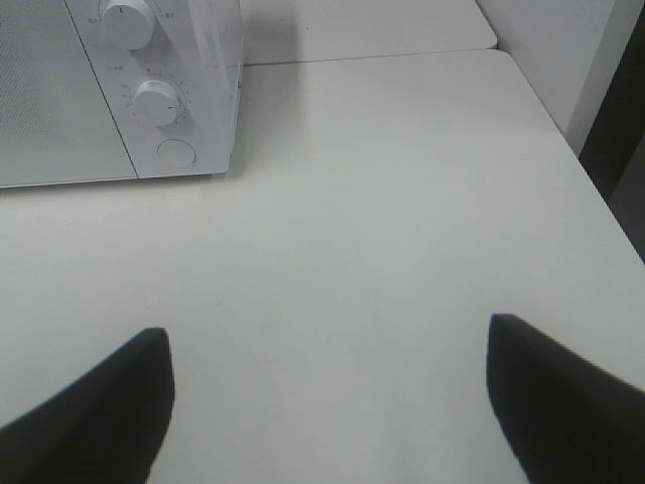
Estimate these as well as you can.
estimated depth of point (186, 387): 377 millimeters
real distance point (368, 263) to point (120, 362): 363 millimeters
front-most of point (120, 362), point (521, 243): Point (120, 362)
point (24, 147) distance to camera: 485 millimeters
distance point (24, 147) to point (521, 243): 475 millimeters
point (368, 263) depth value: 451 millimeters
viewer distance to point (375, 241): 469 millimeters
